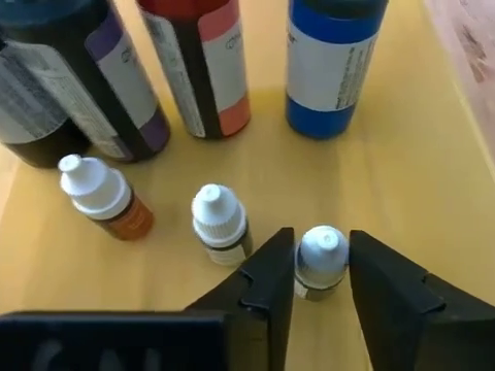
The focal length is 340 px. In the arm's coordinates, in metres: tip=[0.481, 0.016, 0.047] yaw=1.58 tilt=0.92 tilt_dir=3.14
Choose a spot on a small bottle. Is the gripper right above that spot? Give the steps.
Small bottle: at (320, 261)
Going straight down, the gripper lands at: (328, 247)
Offset right in the picture ≈ -0.004 m
Offset up in the picture ≈ -0.007 m
Picture right, in the arm's axes = (cos(yaw), sin(yaw)) = (cos(1.58), sin(1.58)) = (-0.009, 1.000)
Picture up, in the arm's axes = (-sin(yaw), cos(yaw)) = (-1.000, -0.009)
Move = offset right · picture right + offset up · picture up = -0.004 · (-0.009, 1.000) + (-0.007) · (-1.000, -0.009) = (0.007, -0.004) m
New position = tip + move = (0.481, 0.016) + (0.007, -0.004) = (0.488, 0.012) m
Length of the move = √(0.007² + (-0.004)²) = 0.008 m
Lined up (within 0.02 m)? 0.008 < 0.02, so yes
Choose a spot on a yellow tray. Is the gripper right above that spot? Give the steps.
Yellow tray: at (418, 206)
Going straight down, the gripper lands at: (328, 247)
Offset right in the picture ≈ 0.045 m
Offset up in the picture ≈ 0.034 m
Picture right, in the arm's axes = (cos(yaw), sin(yaw)) = (cos(1.58), sin(1.58)) = (-0.009, 1.000)
Picture up, in the arm's axes = (-sin(yaw), cos(yaw)) = (-1.000, -0.009)
Move = offset right · picture right + offset up · picture up = 0.045 · (-0.009, 1.000) + 0.034 · (-1.000, -0.009) = (-0.034, 0.045) m
New position = tip + move = (0.481, 0.016) + (-0.034, 0.045) = (0.447, 0.061) m
Length of the move = √((-0.034)² + 0.045²) = 0.056 m
Lined up (within 0.02 m)? 0.056 ≥ 0.02, so no
